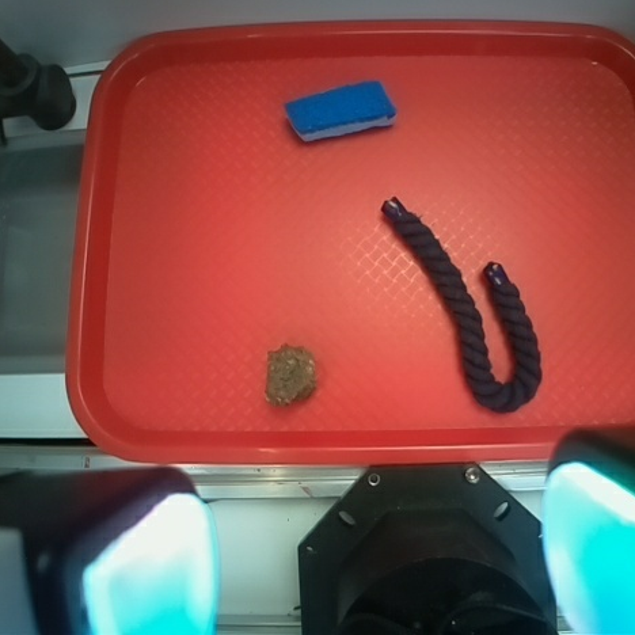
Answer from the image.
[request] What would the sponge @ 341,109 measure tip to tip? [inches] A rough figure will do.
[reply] Approx. 3 inches.
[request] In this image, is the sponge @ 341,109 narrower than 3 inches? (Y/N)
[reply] Y.
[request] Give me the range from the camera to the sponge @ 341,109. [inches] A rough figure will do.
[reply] Approx. 12 inches.
